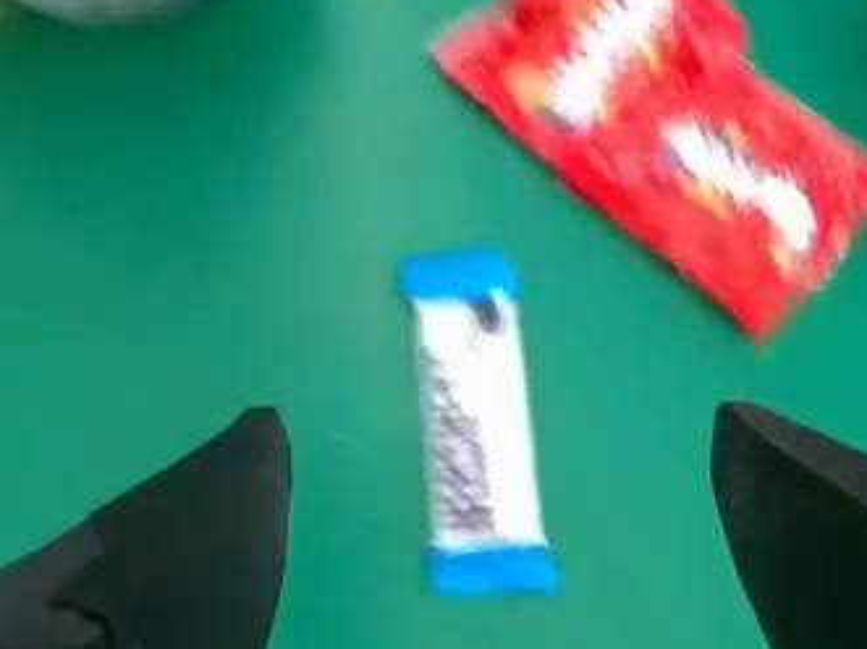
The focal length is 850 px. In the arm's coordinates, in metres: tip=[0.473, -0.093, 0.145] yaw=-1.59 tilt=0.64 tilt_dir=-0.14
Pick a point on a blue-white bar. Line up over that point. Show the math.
Blue-white bar: at (467, 425)
Going straight down, the gripper lands at: (408, 502)
Error right in the picture ≈ 0.017 m
Error up in the picture ≈ 0.022 m
Picture right, in the arm's axes = (cos(yaw), sin(yaw)) = (cos(-1.59), sin(-1.59)) = (-0.019, -1.000)
Picture up, in the arm's axes = (-sin(yaw), cos(yaw)) = (1.000, -0.019)
Move = error right × picture right + error up × picture up = 0.017 × (-0.019, -1.000) + 0.022 × (1.000, -0.019) = (0.022, -0.017) m
Target = tip + move = (0.473, -0.093) + (0.022, -0.017) = (0.495, -0.110) m
Distance to move = √(0.022² + (-0.017)²) = 0.028 m
Lined up before moving (within 0.02 m)? 0.028 ≥ 0.02, so no
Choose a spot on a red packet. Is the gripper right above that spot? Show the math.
Red packet: at (661, 105)
Going straight down, the gripper lands at: (408, 502)
Error right in the picture ≈ 0.079 m
Error up in the picture ≈ 0.125 m
Picture right, in the arm's axes = (cos(yaw), sin(yaw)) = (cos(-1.59), sin(-1.59)) = (-0.019, -1.000)
Picture up, in the arm's axes = (-sin(yaw), cos(yaw)) = (1.000, -0.019)
Move = error right × picture right + error up × picture up = 0.079 × (-0.019, -1.000) + 0.125 × (1.000, -0.019) = (0.123, -0.081) m
Target = tip + move = (0.473, -0.093) + (0.123, -0.081) = (0.596, -0.174) m
Distance to move = √(0.123² + (-0.081)²) = 0.147 m
Lined up (within 0.02 m)? 0.147 ≥ 0.02, so no
